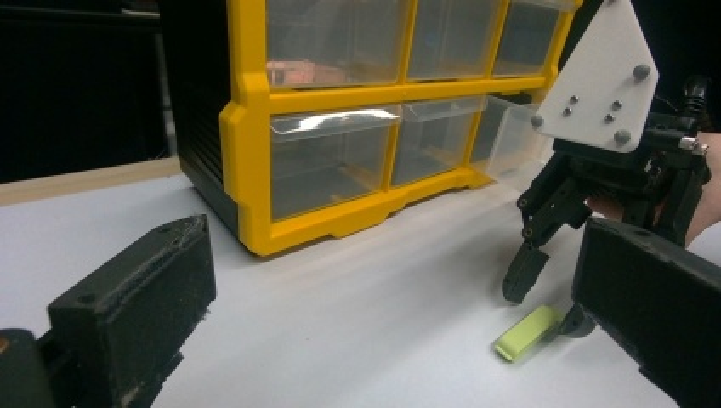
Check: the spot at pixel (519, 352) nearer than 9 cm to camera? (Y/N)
N
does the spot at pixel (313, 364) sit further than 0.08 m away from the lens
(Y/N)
Y
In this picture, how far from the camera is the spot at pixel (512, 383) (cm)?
Close to 20.7 cm.
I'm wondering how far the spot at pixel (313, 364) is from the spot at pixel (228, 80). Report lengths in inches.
That's roughly 6.7 in.
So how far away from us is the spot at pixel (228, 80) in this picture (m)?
Looks like 0.218 m.
